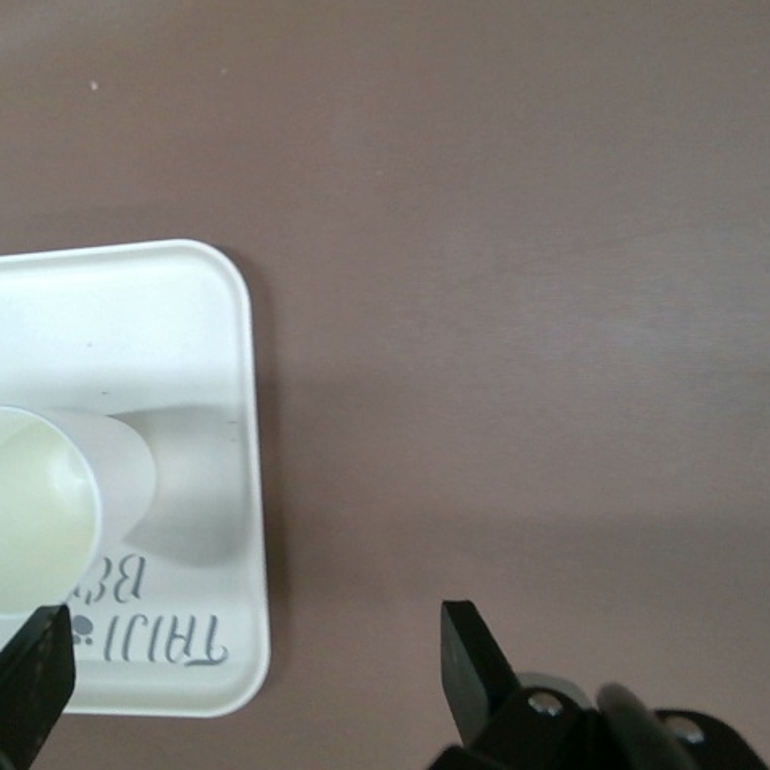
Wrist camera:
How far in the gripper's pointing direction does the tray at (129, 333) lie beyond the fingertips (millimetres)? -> It's 145 mm.
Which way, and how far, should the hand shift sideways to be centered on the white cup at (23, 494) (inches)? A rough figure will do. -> It comes to 5 in left.
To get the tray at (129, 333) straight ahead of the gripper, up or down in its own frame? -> It's up in the gripper's frame.
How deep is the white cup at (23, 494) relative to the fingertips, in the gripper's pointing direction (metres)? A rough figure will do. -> Still 0.15 m.
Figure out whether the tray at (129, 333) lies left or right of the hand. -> I'm going with left.
